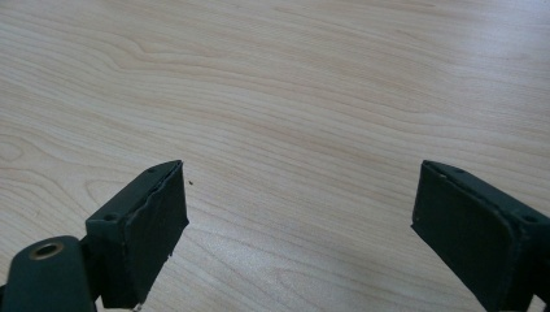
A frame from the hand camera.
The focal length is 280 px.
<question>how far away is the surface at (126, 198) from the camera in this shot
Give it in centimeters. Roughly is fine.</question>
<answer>7 centimeters</answer>
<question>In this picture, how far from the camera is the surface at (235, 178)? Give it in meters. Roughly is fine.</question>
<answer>0.16 meters</answer>
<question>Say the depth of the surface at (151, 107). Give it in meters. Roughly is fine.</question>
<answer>0.19 meters</answer>
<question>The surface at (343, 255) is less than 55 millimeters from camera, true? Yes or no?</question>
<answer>No</answer>
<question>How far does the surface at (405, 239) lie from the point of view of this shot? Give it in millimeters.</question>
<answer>133 millimeters</answer>
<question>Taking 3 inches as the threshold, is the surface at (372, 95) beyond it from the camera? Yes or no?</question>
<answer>Yes</answer>
